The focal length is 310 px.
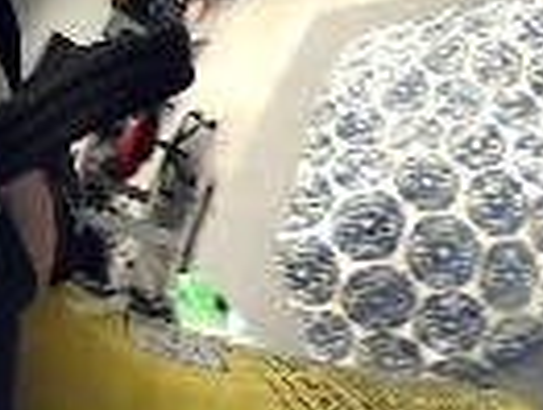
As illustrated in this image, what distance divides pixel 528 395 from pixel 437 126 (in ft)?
0.629

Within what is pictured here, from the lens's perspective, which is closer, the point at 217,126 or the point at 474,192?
the point at 474,192

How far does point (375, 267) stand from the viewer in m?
0.156

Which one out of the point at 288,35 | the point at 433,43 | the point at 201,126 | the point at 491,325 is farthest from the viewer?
the point at 201,126

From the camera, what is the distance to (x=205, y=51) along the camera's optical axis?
308.4 cm

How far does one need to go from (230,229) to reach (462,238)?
1.124 ft

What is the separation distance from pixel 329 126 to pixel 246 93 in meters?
1.893

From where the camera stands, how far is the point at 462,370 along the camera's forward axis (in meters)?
0.148

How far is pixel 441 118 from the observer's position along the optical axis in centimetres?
17.6

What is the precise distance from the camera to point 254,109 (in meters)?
1.823

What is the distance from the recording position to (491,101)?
162mm

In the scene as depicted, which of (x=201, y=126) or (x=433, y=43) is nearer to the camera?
(x=433, y=43)

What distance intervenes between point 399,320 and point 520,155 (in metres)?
0.122

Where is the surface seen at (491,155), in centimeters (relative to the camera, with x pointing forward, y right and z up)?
(14.9, 12.5, 2.8)

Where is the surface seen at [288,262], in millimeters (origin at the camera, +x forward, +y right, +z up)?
(178, 8, -32)

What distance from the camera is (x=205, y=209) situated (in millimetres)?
2052

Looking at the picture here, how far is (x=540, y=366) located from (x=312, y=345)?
145 mm

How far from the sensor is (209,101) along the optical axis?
2485 mm

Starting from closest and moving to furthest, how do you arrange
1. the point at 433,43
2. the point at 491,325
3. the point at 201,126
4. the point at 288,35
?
the point at 491,325
the point at 433,43
the point at 288,35
the point at 201,126

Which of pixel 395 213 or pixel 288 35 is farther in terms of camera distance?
pixel 288 35

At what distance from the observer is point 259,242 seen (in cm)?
38.8

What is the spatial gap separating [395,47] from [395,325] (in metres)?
0.214

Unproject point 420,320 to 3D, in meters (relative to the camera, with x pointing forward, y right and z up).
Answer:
(0.152, 0.075, -0.066)
